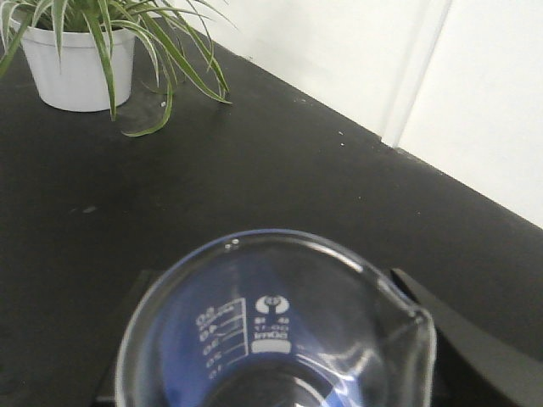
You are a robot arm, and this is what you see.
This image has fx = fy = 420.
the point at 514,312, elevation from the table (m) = 0.00
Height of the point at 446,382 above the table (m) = 0.27
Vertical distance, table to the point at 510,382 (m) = 0.29
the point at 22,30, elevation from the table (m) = 0.13
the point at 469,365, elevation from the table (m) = 0.28
